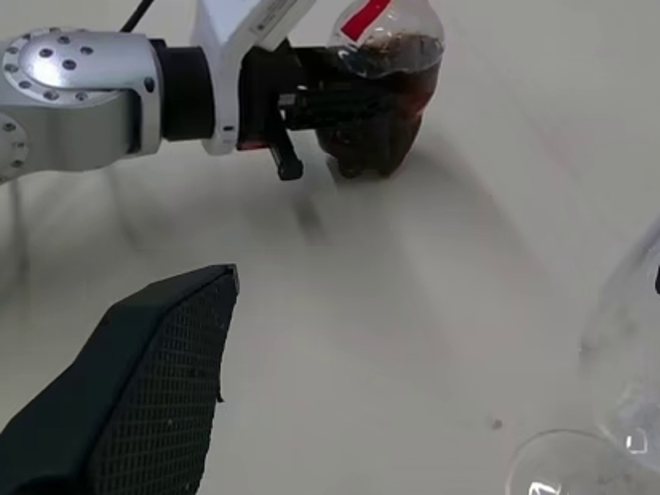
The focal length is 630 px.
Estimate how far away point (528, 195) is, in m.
0.406
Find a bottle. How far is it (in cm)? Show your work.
Position in the image: (387, 39)
Opposite edges: (329, 49), (439, 65)
Size in the image = sqrt((439 - 329)^2 + (65 - 49)^2) = 111 px
Real size ≈ 6.6 cm
Distance = focal length * real size / size in the image = 630 * 6.6 / 111 = 37.5 cm
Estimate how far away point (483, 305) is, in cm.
34.5
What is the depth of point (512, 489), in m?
0.277
